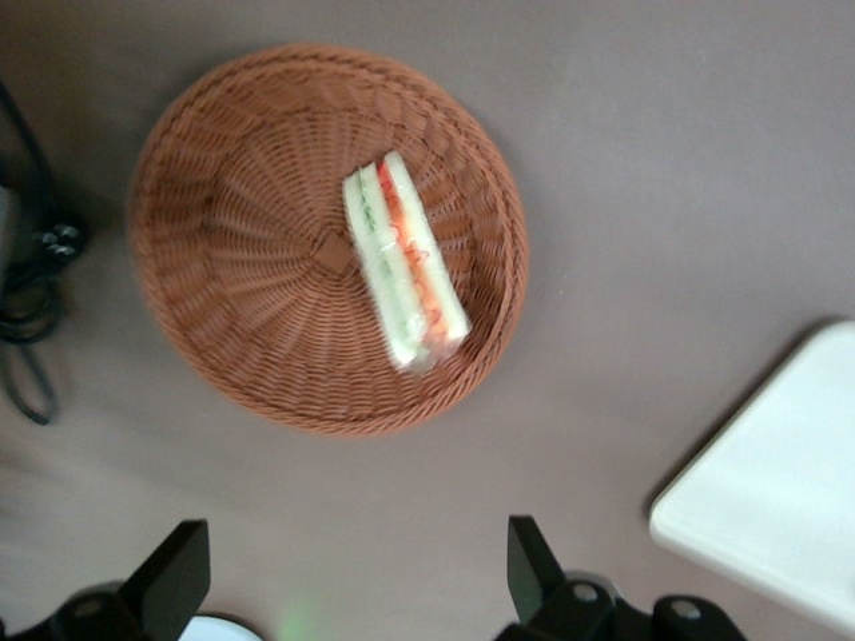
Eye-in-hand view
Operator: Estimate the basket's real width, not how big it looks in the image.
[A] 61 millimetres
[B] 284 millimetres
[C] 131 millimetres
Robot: [B] 284 millimetres
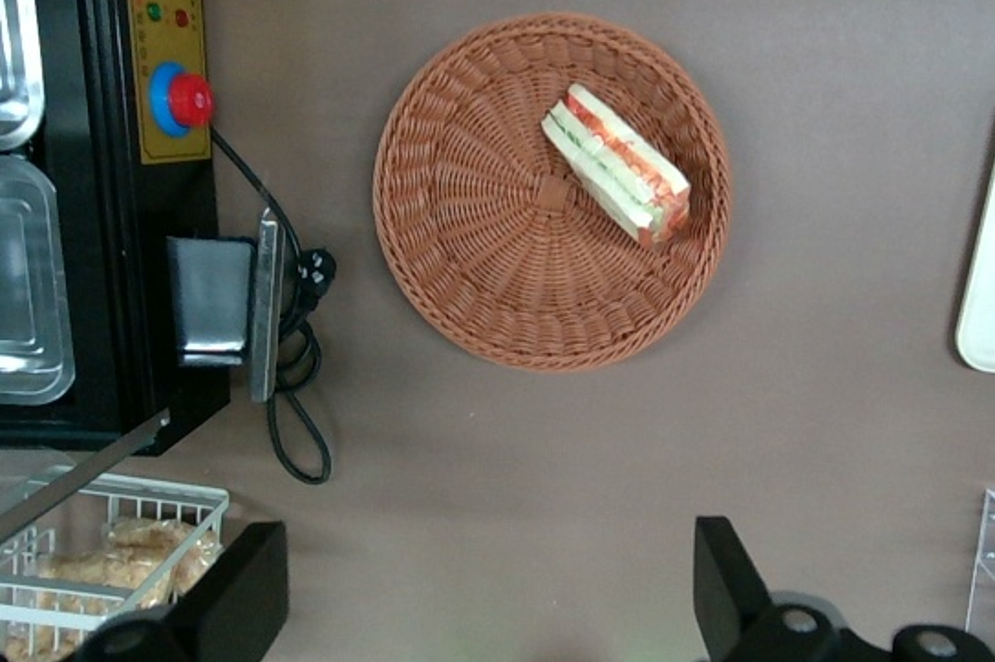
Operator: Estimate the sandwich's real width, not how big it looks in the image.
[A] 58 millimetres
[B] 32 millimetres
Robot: [A] 58 millimetres
